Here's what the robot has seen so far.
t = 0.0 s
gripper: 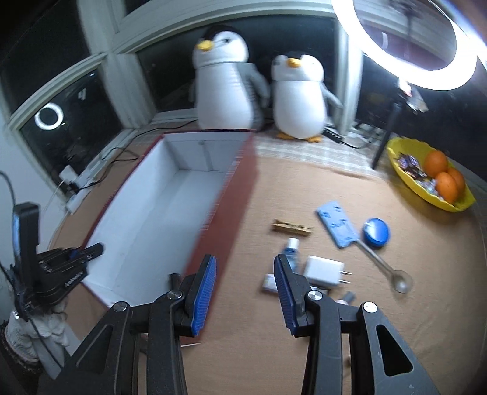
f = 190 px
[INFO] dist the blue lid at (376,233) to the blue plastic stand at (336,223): 70 mm.
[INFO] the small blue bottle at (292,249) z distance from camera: 254 mm.
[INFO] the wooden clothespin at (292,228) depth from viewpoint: 273 mm.
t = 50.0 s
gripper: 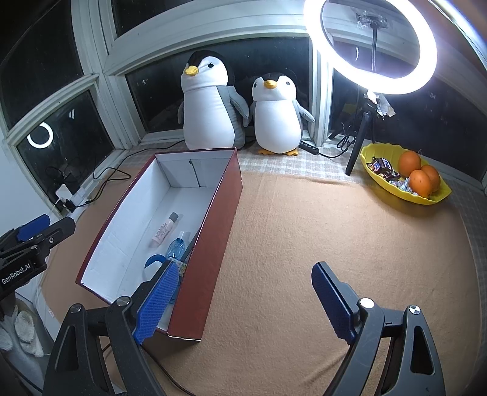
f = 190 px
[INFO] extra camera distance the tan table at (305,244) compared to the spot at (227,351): 96 mm.
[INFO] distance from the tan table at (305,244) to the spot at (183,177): 294 mm.
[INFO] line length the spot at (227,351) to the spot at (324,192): 347 mm.
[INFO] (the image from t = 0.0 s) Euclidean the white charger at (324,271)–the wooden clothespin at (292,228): 82 mm.
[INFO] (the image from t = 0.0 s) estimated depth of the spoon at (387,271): 215 mm.
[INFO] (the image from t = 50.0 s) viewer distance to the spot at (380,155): 403 mm.
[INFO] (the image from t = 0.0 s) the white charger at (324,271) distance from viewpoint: 217 mm.
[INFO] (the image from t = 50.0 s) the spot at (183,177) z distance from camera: 409 mm.
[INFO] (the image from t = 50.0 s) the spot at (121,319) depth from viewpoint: 55 mm.
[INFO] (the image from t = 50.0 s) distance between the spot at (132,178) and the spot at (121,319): 557 mm.
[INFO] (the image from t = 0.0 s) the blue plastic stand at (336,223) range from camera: 268 mm.
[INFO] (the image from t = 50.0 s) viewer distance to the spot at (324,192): 373 mm.
